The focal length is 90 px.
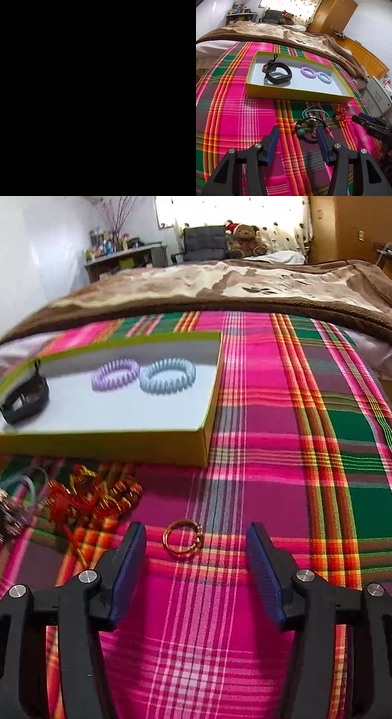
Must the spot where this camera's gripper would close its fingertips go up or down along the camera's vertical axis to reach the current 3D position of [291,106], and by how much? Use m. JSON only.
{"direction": "up", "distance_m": 0.026}

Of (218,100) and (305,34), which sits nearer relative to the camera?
(218,100)

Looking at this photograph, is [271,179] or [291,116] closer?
[271,179]

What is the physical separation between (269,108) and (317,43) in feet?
4.365

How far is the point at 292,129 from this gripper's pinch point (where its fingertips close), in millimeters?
24

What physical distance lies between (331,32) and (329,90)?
6.971 ft

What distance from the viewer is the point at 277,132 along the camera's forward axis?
10.4 cm

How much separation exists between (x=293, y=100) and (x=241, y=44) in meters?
0.343

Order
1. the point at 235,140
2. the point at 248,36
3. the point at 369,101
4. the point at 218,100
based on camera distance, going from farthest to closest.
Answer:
1. the point at 369,101
2. the point at 248,36
3. the point at 218,100
4. the point at 235,140

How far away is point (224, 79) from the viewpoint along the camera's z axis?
165 mm

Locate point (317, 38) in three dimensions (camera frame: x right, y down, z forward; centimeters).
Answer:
(41.1, -109.2, 139.7)

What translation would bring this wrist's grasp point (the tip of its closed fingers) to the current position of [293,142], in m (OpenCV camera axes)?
(-0.005, 0.028, 0.007)

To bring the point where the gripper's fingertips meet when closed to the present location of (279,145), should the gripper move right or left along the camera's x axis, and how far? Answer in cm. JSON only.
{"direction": "left", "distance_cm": 2.6}

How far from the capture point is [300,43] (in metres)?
0.797

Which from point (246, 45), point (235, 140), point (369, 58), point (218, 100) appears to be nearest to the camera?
point (235, 140)

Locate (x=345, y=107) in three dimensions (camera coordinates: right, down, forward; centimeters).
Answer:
(15.1, 2.6, 24.4)

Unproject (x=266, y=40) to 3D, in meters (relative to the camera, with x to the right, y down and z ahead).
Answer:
(-0.167, -0.342, 0.460)

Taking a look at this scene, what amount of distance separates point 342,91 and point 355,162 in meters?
0.263

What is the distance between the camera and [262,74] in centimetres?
21.5

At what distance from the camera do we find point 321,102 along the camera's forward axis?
219 mm

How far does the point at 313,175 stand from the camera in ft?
0.338

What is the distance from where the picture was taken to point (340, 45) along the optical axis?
156.0 cm

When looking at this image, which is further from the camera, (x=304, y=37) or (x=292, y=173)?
(x=304, y=37)

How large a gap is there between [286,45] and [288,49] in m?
0.158

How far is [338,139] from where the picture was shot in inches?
6.45

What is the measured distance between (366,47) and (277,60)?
68.92 inches

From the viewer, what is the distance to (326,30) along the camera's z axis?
5.134ft
